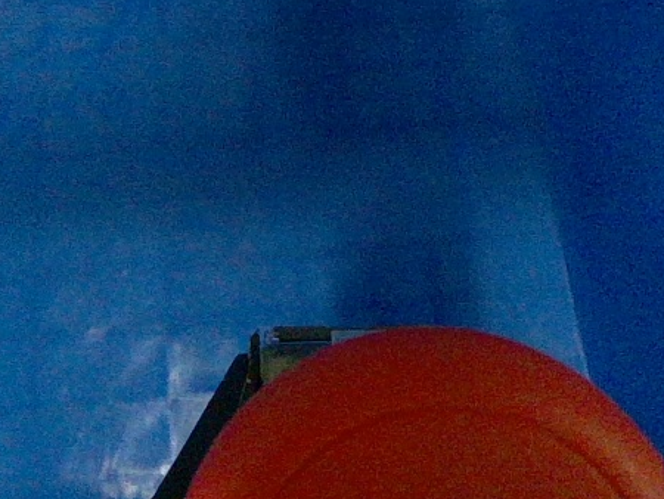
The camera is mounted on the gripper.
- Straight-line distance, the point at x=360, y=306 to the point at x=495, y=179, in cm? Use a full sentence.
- distance from the point at x=360, y=306 to the point at x=495, y=179 is roughly 8.6 centimeters
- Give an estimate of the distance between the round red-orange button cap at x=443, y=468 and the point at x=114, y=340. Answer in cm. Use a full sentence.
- Measured point to point, the round red-orange button cap at x=443, y=468 and the point at x=114, y=340 are 21.0 centimeters apart.
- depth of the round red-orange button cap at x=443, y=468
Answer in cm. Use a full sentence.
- Measured from the camera, the round red-orange button cap at x=443, y=468 is 6.0 centimeters away.
